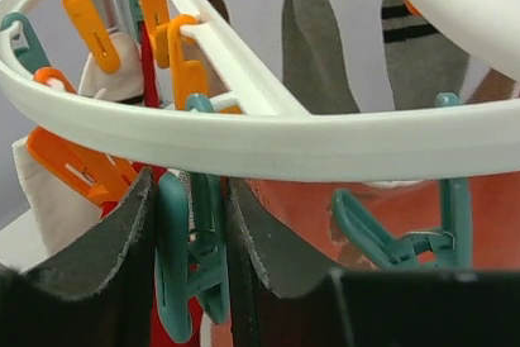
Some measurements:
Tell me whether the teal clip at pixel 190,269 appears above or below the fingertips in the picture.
below
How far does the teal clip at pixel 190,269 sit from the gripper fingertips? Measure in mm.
26 mm
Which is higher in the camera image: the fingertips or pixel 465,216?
the fingertips
